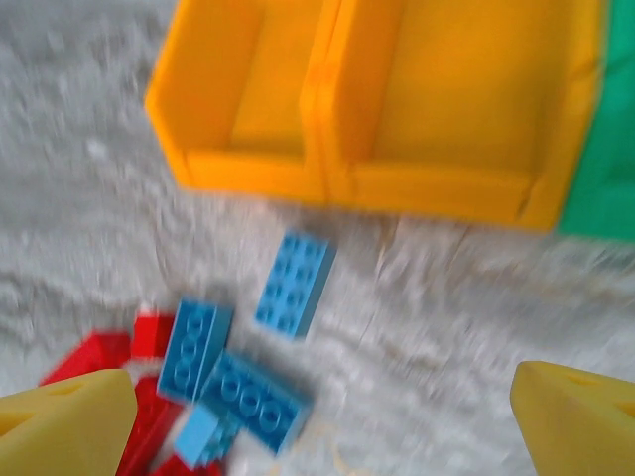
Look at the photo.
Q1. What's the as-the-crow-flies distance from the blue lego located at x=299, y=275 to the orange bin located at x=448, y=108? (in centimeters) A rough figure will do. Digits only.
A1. 15

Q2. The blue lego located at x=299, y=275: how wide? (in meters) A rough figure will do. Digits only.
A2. 0.04

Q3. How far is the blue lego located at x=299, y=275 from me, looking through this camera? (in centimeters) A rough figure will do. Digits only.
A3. 25

